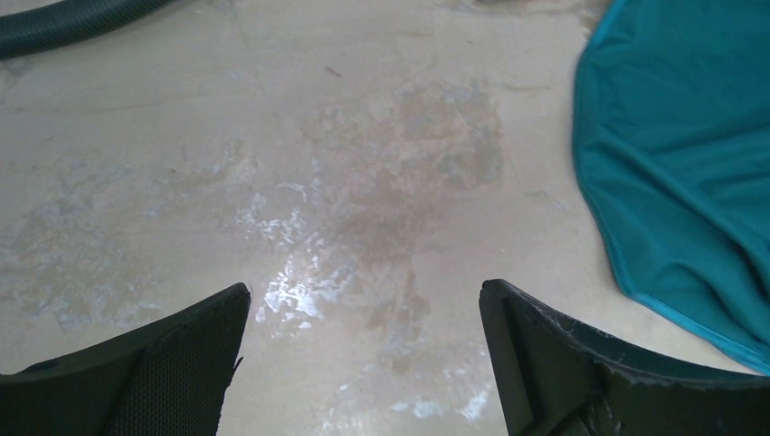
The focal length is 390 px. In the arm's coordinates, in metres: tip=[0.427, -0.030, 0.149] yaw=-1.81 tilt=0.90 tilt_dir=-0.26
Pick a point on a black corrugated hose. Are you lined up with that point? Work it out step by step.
Black corrugated hose: pixel (41, 29)
Going straight down, the gripper lands at: (375, 268)
Error right in the picture ~ -0.223 m
Error up in the picture ~ 0.160 m
Picture right, in the arm's axes = (cos(yaw), sin(yaw)) = (cos(-1.81), sin(-1.81)) = (-0.237, -0.972)
Picture up, in the arm's axes = (-sin(yaw), cos(yaw)) = (0.972, -0.237)
Move = error right * picture right + error up * picture up = -0.223 * (-0.237, -0.972) + 0.160 * (0.972, -0.237) = (0.208, 0.179) m
Goal = tip + move = (0.427, -0.030) + (0.208, 0.179) = (0.635, 0.149) m
Length of the move = sqrt(0.208**2 + 0.179**2) = 0.274 m
Lined up (within 0.02 m)? 0.274 >= 0.02, so no
